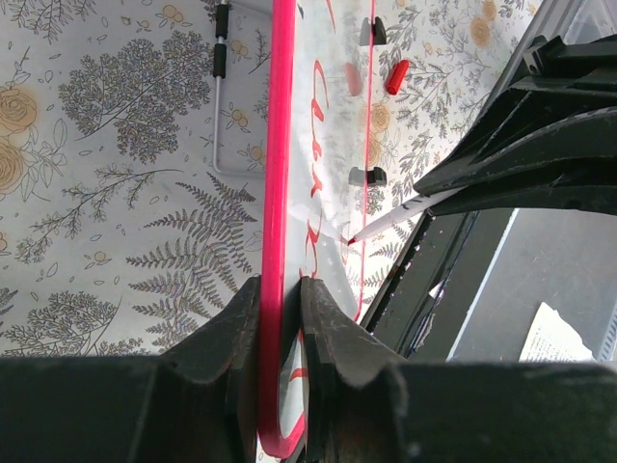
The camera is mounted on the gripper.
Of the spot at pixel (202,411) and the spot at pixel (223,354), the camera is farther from the spot at pixel (223,354).
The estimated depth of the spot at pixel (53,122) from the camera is 11.2 inches.
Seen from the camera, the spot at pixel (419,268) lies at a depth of 19.0 inches.
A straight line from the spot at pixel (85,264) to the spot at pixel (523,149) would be 11.4 inches long.
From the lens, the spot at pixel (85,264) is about 11.6 inches away.
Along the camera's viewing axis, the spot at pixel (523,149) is 8.0 inches out.
